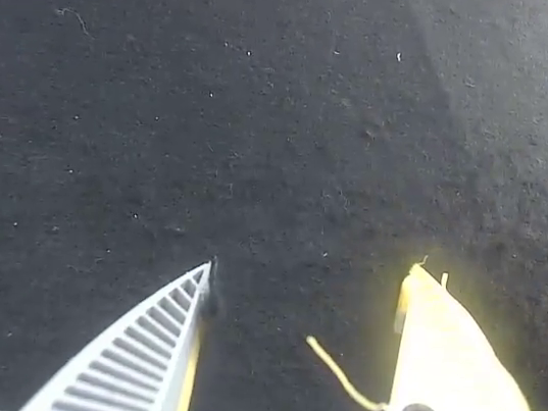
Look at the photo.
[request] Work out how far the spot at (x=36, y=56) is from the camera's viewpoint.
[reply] It's about 21.5 cm away.
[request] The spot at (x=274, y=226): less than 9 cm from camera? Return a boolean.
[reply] false
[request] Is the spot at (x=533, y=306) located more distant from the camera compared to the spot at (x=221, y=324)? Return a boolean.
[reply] true
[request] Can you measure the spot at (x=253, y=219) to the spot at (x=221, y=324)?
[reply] I'd say 4.9 cm.
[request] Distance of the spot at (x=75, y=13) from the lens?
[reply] I'd estimate 23.2 cm.
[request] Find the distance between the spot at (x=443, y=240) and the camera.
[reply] I'd estimate 23.3 cm.
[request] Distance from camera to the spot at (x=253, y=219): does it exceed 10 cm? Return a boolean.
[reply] true
